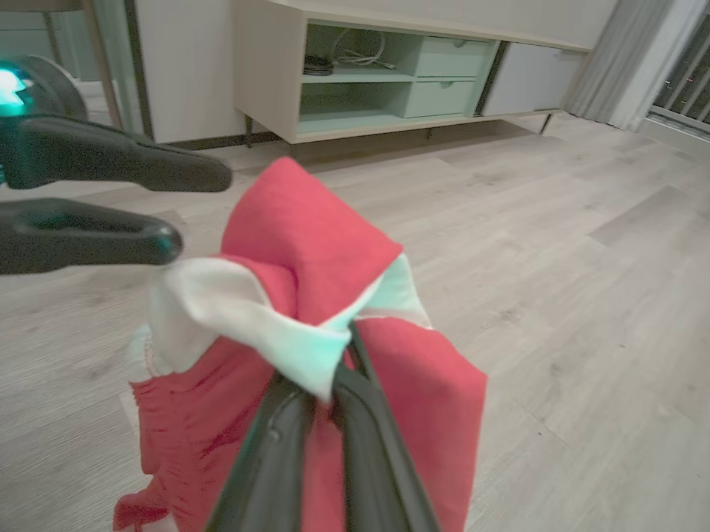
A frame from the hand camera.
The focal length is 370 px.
Input: The curtain located at column 617, row 67 is how far from the camera? Give it in millimeters.
Output: 3149 mm
Input: Roughly how far is the pale sideboard located at column 381, row 74 from the spot at column 1, row 431 in the actual scene? Give it in millimeters.
Output: 1471 mm
Input: the camera and the spot at column 1, row 431 more than 260 mm apart?
Output: Yep
Input: Checking: how far is the spot at column 632, row 474 from my camera right now? Give it in millimeters.
Output: 705 mm
Input: Compare the depth of the pale sideboard located at column 381, row 74 and the spot at column 337, row 23. Which is farther?
Output: The pale sideboard located at column 381, row 74
Input: How far from the camera would you say the spot at column 308, row 158 is? Give it in millimeters.
Output: 1562 mm
Input: Guess how far the spot at column 444, row 204 is from the lens. Give it in millimeters.
Output: 1465 mm
Input: So how far away from us is the spot at column 644, row 319 in this picture? Give it in millimeters.
Output: 1120 mm
